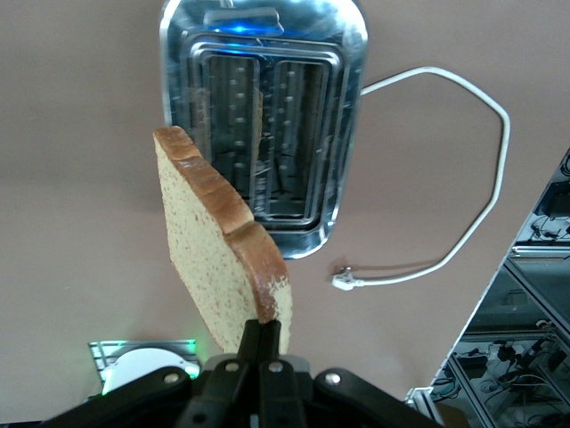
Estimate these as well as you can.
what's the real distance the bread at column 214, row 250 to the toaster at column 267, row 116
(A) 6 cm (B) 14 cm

(B)

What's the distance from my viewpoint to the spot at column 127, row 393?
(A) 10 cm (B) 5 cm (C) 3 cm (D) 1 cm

(A)

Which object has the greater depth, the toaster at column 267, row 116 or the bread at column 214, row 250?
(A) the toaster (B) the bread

(A)

